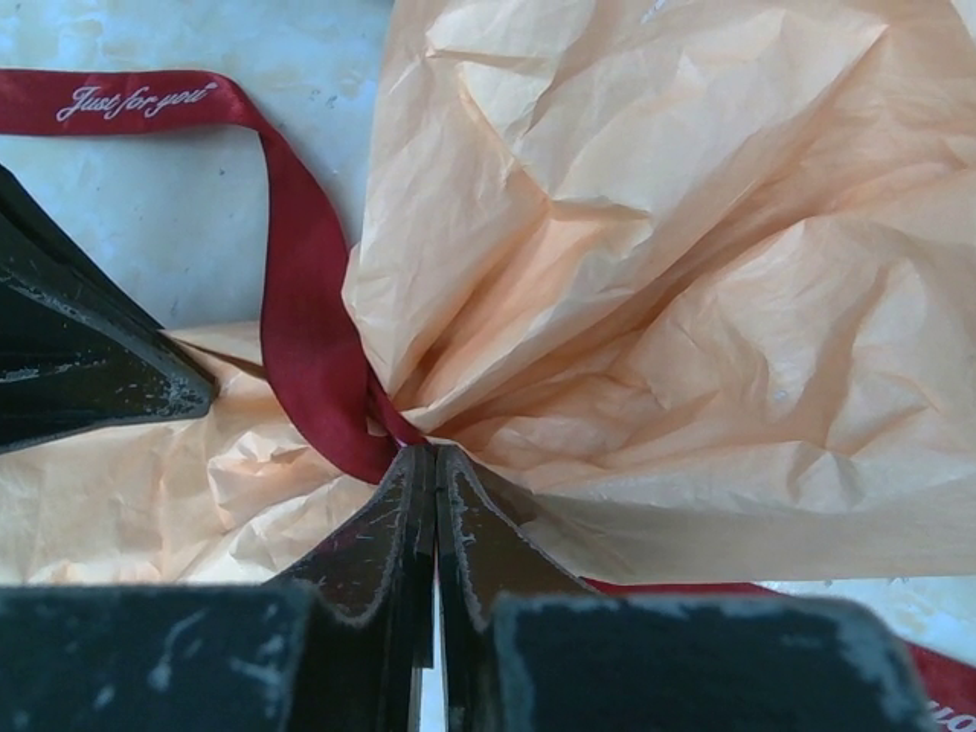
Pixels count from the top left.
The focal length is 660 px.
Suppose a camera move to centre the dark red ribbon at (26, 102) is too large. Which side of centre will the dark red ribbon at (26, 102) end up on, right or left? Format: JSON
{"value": "right"}
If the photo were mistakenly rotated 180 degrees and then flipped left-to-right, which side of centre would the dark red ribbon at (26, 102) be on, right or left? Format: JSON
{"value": "left"}
